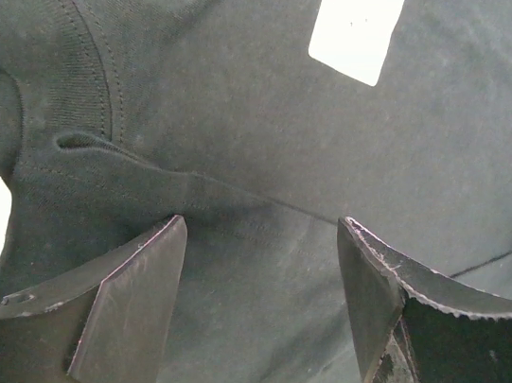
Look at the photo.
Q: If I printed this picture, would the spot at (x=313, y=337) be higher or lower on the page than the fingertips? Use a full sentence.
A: The spot at (x=313, y=337) is lower in the picture.
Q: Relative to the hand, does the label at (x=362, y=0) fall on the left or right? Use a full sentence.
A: To reach the label at (x=362, y=0), the hand has to go right.
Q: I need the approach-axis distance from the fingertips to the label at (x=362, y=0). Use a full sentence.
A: Depth-wise, along the approach, the label at (x=362, y=0) lies in front of the fingers by 9.2 centimeters.
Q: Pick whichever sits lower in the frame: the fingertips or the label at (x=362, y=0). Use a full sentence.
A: In the frame, the fingertips appear lower than the label at (x=362, y=0).
